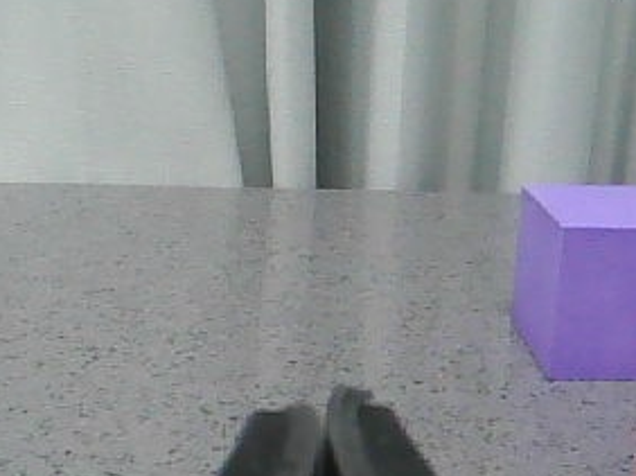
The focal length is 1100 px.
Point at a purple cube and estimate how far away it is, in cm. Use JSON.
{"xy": [619, 262], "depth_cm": 39.9}
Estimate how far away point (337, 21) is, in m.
0.66
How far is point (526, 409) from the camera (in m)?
0.39
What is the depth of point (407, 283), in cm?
51.1
